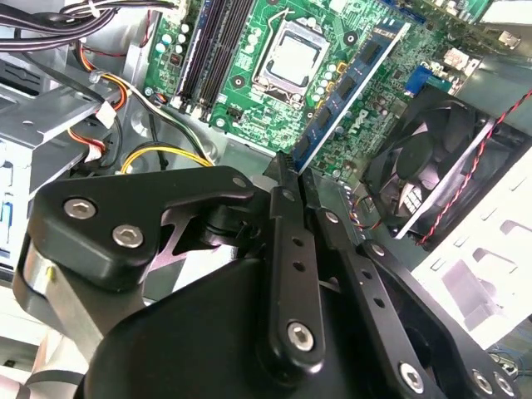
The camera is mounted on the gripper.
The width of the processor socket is 0.048 m.
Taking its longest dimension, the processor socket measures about 0.068 m.
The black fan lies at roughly 0.221 m from the camera.
